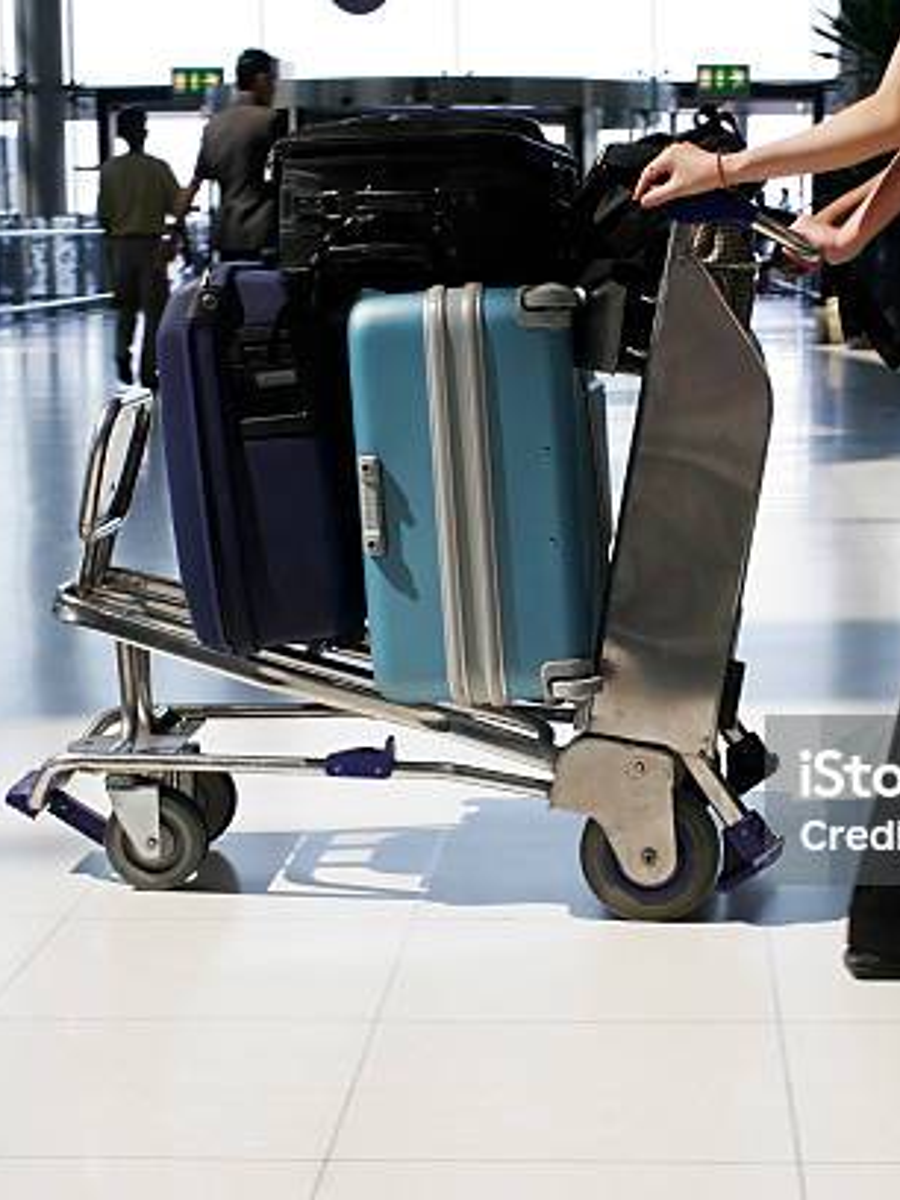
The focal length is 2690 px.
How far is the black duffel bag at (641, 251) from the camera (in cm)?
335.7
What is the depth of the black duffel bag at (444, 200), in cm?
331.1
